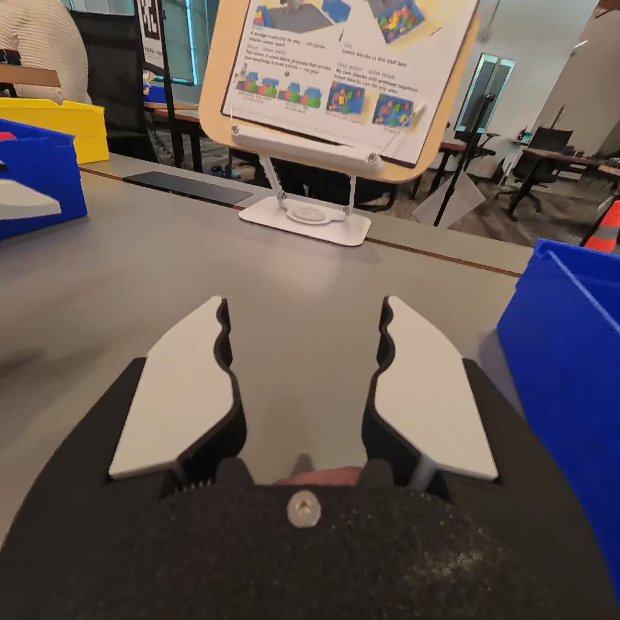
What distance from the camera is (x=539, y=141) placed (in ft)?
13.18

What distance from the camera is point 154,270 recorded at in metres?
0.33

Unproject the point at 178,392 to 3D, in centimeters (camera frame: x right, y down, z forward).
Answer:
(-3.6, 2.3, 7.5)

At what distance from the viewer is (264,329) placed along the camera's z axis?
0.884 feet

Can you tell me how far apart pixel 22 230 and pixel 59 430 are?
1.054 feet

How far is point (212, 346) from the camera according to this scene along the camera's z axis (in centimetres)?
9.2

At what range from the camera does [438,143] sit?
36.2 centimetres

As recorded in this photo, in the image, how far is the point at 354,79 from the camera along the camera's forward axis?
0.37 meters

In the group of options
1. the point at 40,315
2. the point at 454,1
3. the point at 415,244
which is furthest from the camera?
the point at 415,244

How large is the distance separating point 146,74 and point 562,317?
12.855ft

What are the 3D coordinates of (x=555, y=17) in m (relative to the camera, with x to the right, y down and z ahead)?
(3.809, -4.527, 4.485)

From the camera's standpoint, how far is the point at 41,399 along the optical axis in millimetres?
183

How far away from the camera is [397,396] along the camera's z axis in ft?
0.25

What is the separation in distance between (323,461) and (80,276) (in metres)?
0.31

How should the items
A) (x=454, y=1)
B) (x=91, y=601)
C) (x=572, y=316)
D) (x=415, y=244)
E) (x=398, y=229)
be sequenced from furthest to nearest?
(x=398, y=229), (x=415, y=244), (x=454, y=1), (x=572, y=316), (x=91, y=601)

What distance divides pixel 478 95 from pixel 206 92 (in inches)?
65.46

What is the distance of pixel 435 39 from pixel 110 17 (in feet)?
5.15

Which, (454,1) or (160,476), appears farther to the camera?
(454,1)

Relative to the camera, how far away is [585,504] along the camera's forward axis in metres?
0.15

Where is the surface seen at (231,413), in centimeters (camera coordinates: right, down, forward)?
(-2.0, 2.6, 6.9)

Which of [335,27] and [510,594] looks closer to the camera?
[510,594]

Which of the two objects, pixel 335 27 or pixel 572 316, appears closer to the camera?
pixel 572 316

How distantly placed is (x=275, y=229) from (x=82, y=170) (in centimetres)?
45.7
